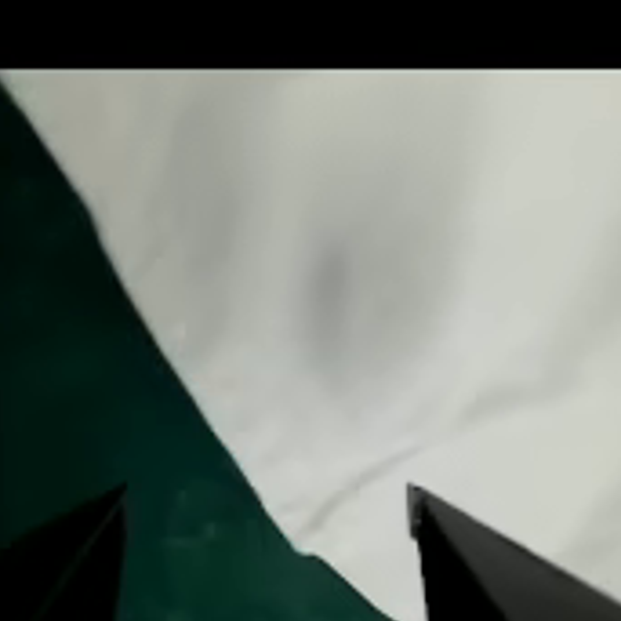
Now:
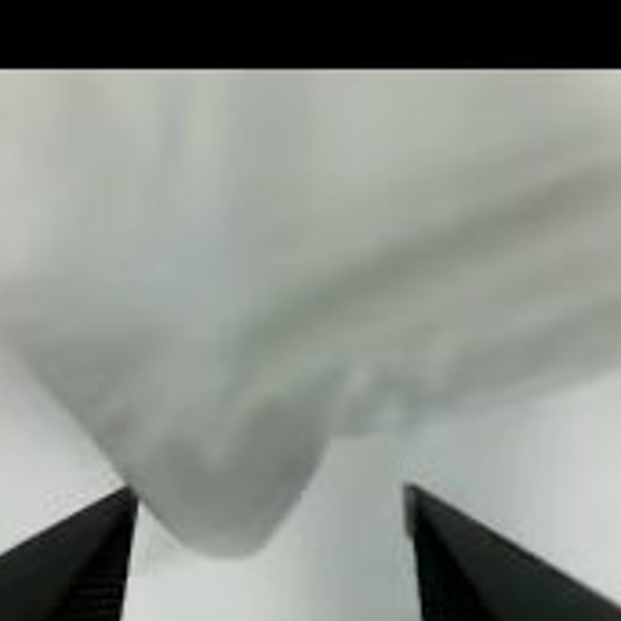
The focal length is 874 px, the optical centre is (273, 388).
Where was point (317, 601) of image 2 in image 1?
out of view
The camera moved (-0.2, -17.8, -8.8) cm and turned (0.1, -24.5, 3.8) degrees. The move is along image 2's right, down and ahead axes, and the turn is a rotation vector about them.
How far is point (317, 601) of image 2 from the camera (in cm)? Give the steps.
Match in image 1: out of view, so can't triangulate
Depth by eye ≈ 27.0 cm
